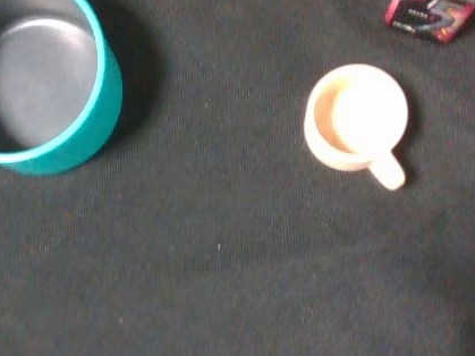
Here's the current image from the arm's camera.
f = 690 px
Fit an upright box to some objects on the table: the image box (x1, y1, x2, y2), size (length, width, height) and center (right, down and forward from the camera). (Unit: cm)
- small beige cup: [304, 65, 408, 190]; [6.8, 5.6, 3.0]; [6.8, -2.7, 42.0] cm

